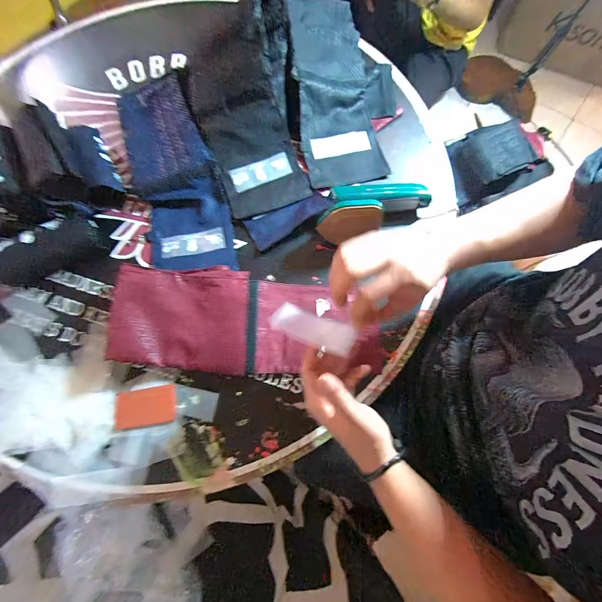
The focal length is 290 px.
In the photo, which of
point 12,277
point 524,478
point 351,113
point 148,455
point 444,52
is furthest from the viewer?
point 444,52

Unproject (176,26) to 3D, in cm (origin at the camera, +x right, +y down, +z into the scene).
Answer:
(-30.2, -66.9, 69.6)

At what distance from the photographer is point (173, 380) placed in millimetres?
428

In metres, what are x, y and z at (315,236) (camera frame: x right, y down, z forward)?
(0.024, -0.107, 0.474)

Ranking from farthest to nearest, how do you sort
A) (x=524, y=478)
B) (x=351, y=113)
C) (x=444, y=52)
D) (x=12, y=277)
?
(x=444, y=52) > (x=351, y=113) > (x=12, y=277) > (x=524, y=478)

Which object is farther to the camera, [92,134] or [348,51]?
[348,51]

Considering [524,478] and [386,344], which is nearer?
[524,478]

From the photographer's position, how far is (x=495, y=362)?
33.2cm

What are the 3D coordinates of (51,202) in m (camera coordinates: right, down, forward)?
(-0.383, -0.151, 0.439)

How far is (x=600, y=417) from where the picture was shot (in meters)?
0.199

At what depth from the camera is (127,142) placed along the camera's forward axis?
1.733 feet

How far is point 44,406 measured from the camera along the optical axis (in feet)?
1.372

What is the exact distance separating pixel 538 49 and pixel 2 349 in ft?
6.587

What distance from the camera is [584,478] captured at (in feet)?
0.659

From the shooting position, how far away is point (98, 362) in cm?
43.4

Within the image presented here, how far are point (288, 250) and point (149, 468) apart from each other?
0.379 m

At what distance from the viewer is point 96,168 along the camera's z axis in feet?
1.537

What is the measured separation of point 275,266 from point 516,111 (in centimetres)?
147.2

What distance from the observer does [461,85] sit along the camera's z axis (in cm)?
120.9

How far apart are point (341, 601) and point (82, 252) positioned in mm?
860

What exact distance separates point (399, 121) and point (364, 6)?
0.652m

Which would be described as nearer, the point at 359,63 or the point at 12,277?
the point at 12,277

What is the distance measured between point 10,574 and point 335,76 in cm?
112.2
